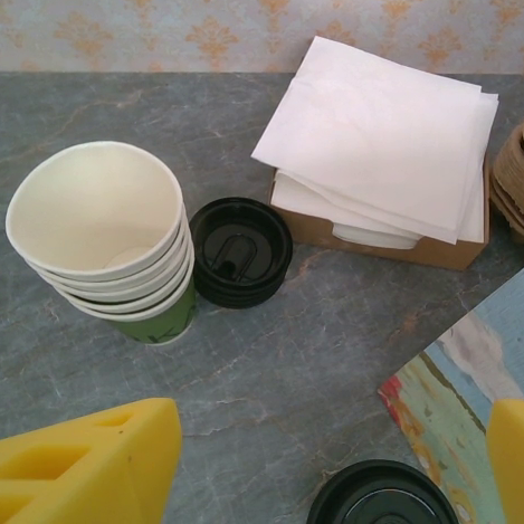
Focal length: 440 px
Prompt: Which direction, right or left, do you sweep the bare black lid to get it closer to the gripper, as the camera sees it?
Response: right

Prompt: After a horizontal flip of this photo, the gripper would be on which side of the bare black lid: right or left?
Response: left

